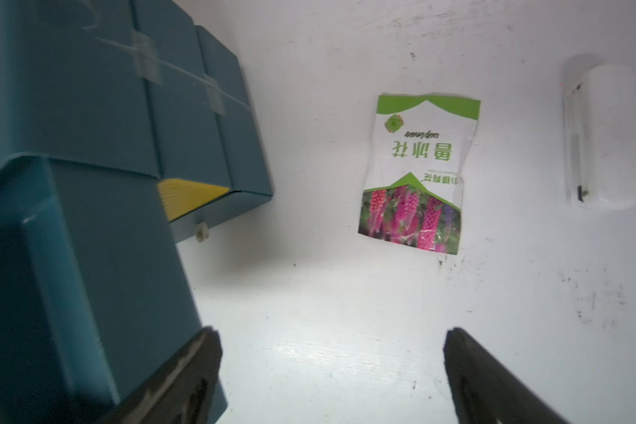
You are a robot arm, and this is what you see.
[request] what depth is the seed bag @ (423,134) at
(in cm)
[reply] The seed bag @ (423,134) sits about 26.4 cm away.
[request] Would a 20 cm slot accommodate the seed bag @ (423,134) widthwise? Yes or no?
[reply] yes
